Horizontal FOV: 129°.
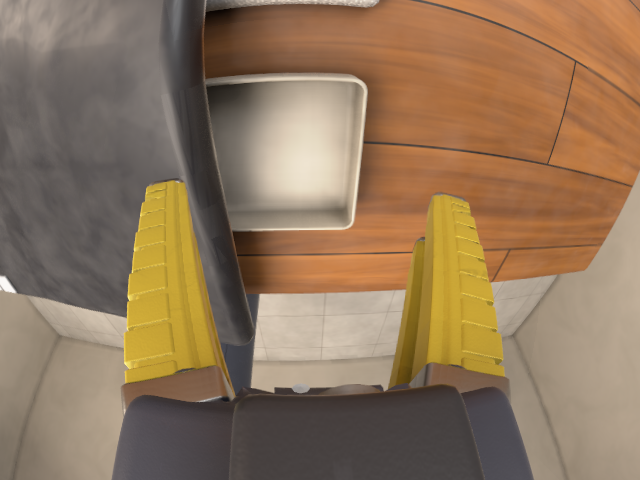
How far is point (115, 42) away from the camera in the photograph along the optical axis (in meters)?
0.104

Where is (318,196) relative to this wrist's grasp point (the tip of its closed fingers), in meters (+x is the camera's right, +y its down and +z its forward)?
(0.004, -0.029, 0.119)

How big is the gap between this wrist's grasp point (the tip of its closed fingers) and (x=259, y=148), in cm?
11.8

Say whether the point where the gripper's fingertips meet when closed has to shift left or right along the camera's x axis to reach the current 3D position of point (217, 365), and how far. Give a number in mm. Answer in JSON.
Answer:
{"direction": "left", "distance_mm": 18}

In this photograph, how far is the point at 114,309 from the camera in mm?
296

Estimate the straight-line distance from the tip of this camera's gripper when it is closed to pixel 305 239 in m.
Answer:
0.156

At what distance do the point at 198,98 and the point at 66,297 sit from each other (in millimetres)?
377

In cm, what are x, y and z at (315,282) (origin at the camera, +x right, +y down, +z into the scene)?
(-0.6, 5.2, 34.5)

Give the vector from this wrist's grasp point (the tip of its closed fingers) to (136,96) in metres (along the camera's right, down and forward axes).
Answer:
(-0.098, -0.069, -0.024)

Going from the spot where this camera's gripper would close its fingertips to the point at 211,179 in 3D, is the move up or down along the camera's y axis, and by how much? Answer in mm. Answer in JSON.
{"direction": "up", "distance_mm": 28}

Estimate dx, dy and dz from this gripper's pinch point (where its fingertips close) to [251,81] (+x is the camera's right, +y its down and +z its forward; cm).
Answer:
(-4.1, -9.5, 2.1)

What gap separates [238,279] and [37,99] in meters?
0.235

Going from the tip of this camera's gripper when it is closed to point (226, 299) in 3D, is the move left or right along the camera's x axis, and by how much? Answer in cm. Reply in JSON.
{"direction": "left", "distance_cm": 7.9}

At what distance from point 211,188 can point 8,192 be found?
0.911ft

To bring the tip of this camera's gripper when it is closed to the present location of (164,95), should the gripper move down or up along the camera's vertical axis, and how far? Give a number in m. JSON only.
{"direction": "up", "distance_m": 0.066}

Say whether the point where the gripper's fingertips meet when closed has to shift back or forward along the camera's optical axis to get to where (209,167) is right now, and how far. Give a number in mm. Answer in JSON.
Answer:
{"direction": "forward", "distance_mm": 21}

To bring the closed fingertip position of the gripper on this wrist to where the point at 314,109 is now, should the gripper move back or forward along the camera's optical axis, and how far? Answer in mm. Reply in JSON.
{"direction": "forward", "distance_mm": 67}

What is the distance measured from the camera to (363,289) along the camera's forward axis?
0.359 m

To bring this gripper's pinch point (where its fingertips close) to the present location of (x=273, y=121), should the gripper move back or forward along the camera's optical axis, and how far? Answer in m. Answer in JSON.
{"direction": "forward", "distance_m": 0.071}

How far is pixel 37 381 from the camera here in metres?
1.412
